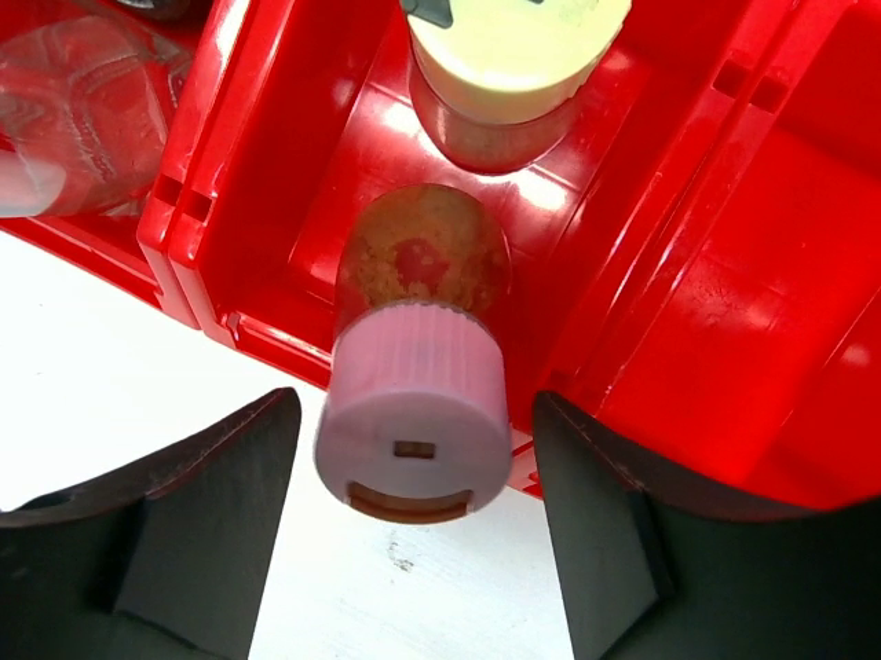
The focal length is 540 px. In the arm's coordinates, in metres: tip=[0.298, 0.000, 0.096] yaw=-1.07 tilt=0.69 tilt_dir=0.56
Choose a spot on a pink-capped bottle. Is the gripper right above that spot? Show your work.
Pink-capped bottle: at (413, 411)
Where the gripper would land: (415, 399)
Offset right in the image ~ 0.003 m
Offset up in the image ~ 0.009 m (measured parallel to the ground, though from here the point appears below the landing spot)
Image right, in the arm's axes = (cos(yaw), sin(yaw)) = (cos(-1.07), sin(-1.07)) = (0.480, -0.877)
Image up, in the arm's axes = (-sin(yaw), cos(yaw)) = (0.877, 0.480)
Move = offset right * image right + offset up * image up = 0.003 * (0.480, -0.877) + 0.009 * (0.877, 0.480) = (0.009, 0.002) m
Target = tip + move = (0.298, 0.000) + (0.009, 0.002) = (0.307, 0.002) m
Length of the move = sqrt(0.009**2 + 0.002**2) = 0.009 m
Lined up (within 0.02 m)? 0.009 < 0.02, so yes
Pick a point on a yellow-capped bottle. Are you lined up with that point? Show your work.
Yellow-capped bottle: at (512, 55)
Where the gripper would land: (415, 399)
Offset right in the image ~ 0.022 m
Offset up in the image ~ 0.079 m
Image right, in the arm's axes = (cos(yaw), sin(yaw)) = (cos(-1.07), sin(-1.07)) = (0.480, -0.877)
Image up, in the arm's axes = (-sin(yaw), cos(yaw)) = (0.877, 0.480)
Move = offset right * image right + offset up * image up = 0.022 * (0.480, -0.877) + 0.079 * (0.877, 0.480) = (0.080, 0.019) m
Target = tip + move = (0.298, 0.000) + (0.080, 0.019) = (0.378, 0.019) m
Length of the move = sqrt(0.080**2 + 0.019**2) = 0.082 m
Lined up (within 0.02 m)? 0.082 >= 0.02, so no
